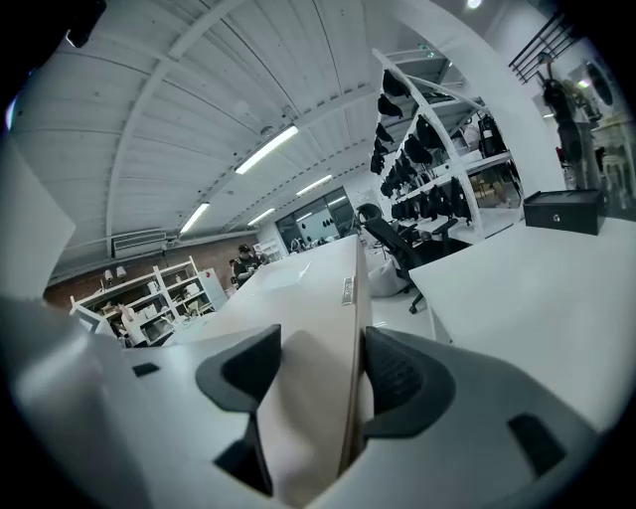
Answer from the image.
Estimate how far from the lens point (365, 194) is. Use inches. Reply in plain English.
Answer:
The range from the camera to point (365, 194) is 191.7 inches.
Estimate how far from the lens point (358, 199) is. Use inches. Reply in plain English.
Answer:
The range from the camera to point (358, 199) is 193.6 inches.
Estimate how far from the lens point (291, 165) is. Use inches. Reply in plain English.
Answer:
The range from the camera to point (291, 165) is 134.5 inches.
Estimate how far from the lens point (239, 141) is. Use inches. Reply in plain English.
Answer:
The range from the camera to point (239, 141) is 75.8 inches.
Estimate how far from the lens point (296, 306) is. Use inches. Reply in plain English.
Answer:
The range from the camera to point (296, 306) is 4.9 inches.
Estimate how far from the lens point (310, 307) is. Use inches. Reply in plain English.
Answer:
The range from the camera to point (310, 307) is 4.7 inches.
